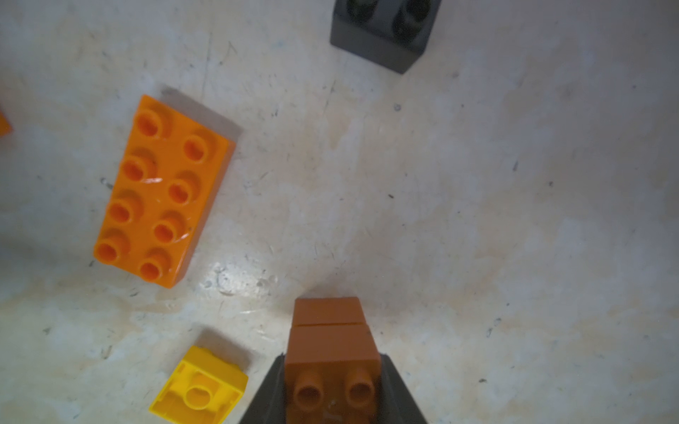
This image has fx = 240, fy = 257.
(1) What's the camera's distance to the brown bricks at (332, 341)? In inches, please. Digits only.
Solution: 3.4
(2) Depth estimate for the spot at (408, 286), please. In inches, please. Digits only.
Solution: 4.6
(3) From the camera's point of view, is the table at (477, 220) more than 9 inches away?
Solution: Nope.
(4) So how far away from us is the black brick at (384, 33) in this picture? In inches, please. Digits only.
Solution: 2.8
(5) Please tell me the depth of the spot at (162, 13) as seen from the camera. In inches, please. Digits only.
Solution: 3.3
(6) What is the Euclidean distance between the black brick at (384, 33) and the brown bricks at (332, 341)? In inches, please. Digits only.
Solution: 3.8
